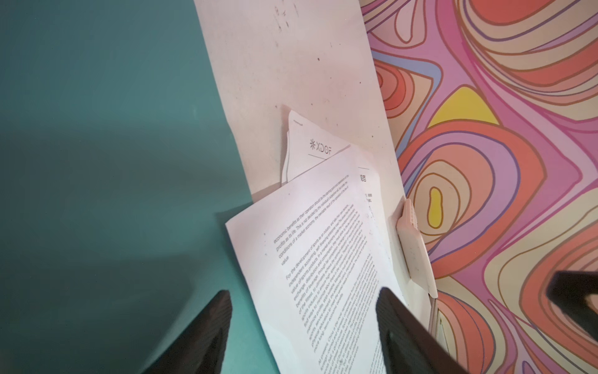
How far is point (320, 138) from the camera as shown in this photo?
0.725ft

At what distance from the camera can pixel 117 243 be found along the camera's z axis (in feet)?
0.278

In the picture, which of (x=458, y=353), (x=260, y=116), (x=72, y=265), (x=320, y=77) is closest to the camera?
(x=72, y=265)

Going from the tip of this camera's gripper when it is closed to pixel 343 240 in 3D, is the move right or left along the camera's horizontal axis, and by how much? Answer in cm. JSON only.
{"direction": "right", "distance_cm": 4.6}

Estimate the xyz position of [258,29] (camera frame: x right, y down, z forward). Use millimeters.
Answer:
(-36, -121, 175)

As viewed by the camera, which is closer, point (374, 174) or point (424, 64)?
point (374, 174)

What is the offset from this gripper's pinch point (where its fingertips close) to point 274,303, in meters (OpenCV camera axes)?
(-0.017, 0.024, 0.046)

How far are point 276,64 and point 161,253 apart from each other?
163mm

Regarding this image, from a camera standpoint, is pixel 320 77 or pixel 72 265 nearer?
pixel 72 265

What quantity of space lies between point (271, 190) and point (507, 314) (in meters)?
0.624

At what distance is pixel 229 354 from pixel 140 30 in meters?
0.163

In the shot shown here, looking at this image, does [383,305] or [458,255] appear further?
[458,255]

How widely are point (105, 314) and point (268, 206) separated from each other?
9.2cm

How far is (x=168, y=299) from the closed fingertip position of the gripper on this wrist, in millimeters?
59

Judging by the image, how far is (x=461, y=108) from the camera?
1.407ft

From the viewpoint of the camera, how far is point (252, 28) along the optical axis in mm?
169

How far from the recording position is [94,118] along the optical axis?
85 mm

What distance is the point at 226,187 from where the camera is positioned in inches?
5.00

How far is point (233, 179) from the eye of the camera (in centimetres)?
13.2

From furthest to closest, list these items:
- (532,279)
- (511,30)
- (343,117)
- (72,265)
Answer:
(532,279)
(511,30)
(343,117)
(72,265)

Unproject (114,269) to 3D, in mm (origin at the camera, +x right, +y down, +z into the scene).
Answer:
(-74, 32, 83)

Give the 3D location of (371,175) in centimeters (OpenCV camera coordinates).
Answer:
(10.7, -1.2, 31.6)

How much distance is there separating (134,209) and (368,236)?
0.824 feet

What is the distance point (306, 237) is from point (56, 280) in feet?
0.448

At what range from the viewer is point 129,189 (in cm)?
9.1

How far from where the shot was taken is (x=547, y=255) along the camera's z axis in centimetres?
40.0

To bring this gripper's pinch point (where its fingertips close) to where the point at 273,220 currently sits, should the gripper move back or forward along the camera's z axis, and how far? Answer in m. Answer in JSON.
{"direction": "forward", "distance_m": 0.056}
